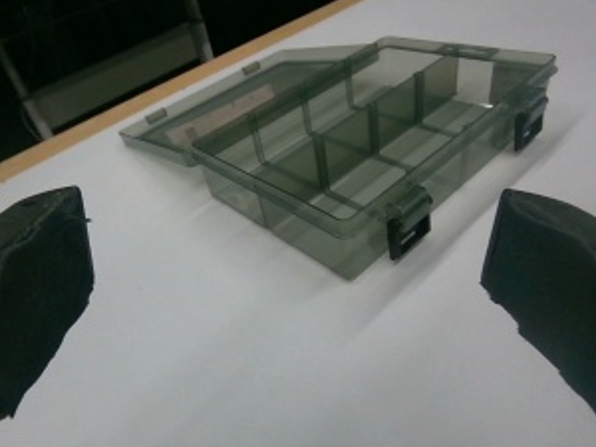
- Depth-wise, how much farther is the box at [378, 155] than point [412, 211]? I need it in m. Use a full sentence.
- Compared with point [412, 211], the box at [378, 155] is farther from the lens by 0.087 metres.
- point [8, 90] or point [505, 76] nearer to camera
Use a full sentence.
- Between point [8, 90] and point [505, 76], the one that comes first in depth is point [505, 76].
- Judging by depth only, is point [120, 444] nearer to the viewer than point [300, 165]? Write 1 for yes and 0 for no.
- 1
